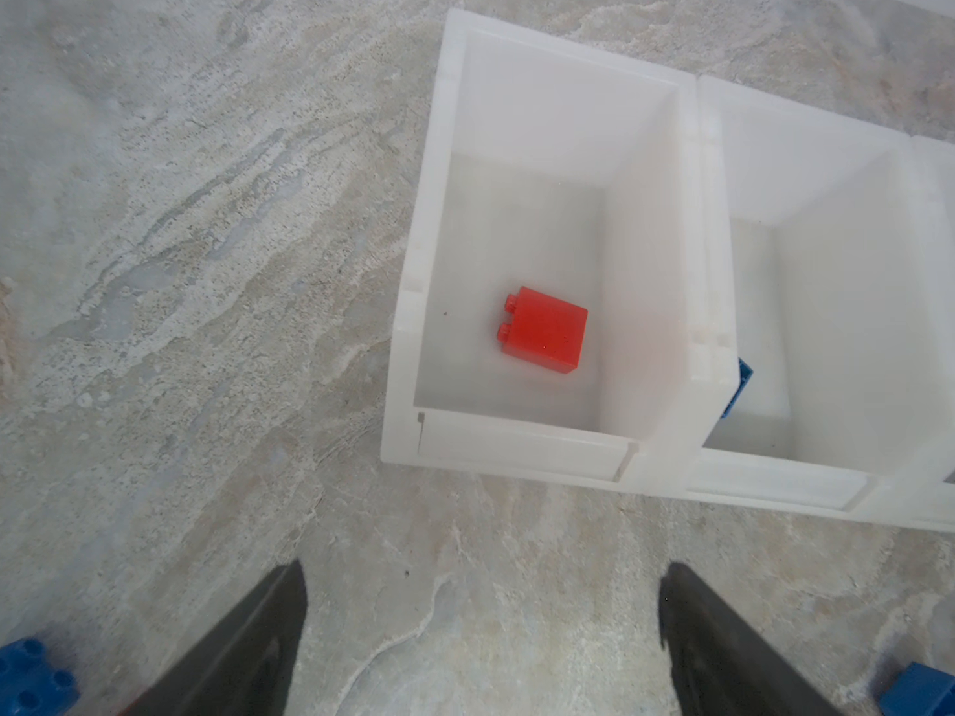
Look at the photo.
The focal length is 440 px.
the red lego at pixel column 542, row 331 grip opening (m) = 0.042
the red lego at pixel column 542, row 331 camera distance (m) = 0.226
